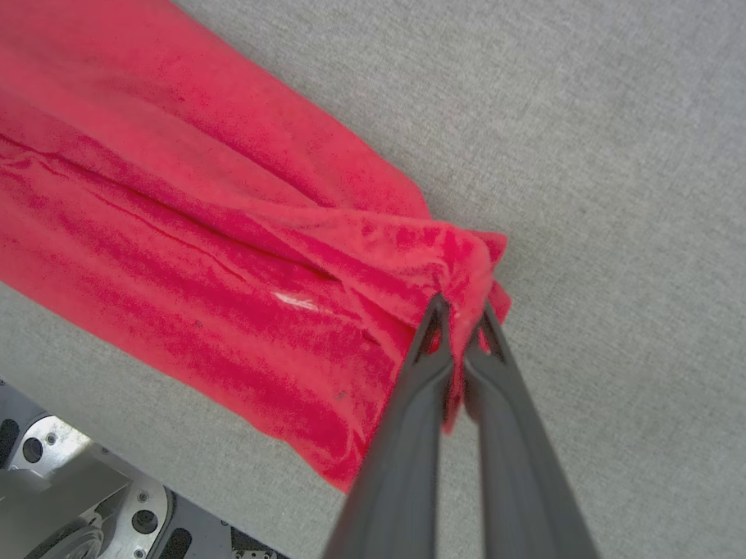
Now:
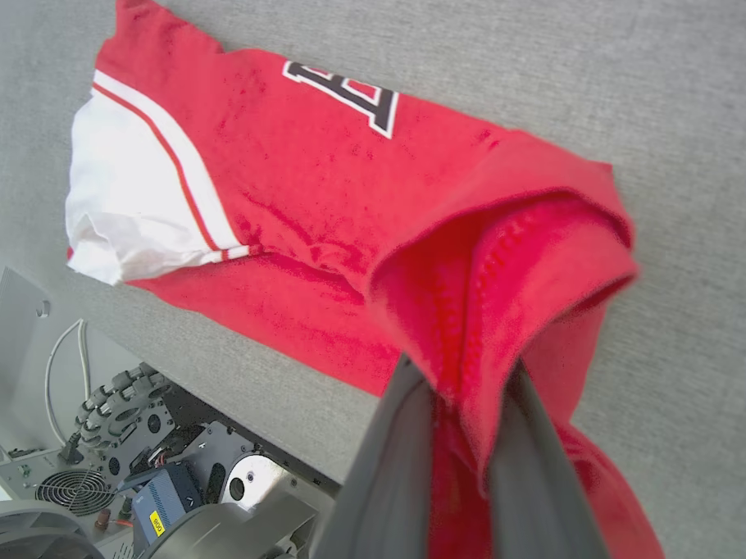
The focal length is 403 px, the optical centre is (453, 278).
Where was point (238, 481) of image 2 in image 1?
[35, 442]
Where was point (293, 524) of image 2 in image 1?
[102, 494]
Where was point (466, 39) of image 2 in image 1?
[367, 65]
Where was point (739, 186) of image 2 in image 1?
[573, 281]
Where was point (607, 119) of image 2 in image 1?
[483, 192]
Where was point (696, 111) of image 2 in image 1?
[556, 208]
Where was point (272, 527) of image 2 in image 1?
[75, 498]
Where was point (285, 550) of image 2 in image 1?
[88, 521]
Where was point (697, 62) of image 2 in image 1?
[568, 163]
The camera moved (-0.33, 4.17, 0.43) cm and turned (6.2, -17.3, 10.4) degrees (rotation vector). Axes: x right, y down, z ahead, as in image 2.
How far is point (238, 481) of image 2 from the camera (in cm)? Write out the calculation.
In image 1: (35, 442)
Lens distortion: too large to triangulate
Depth ≈ 49.5 cm
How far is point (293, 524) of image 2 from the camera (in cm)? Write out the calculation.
In image 1: (102, 494)
Lens distortion: too large to triangulate
Depth ≈ 42.4 cm
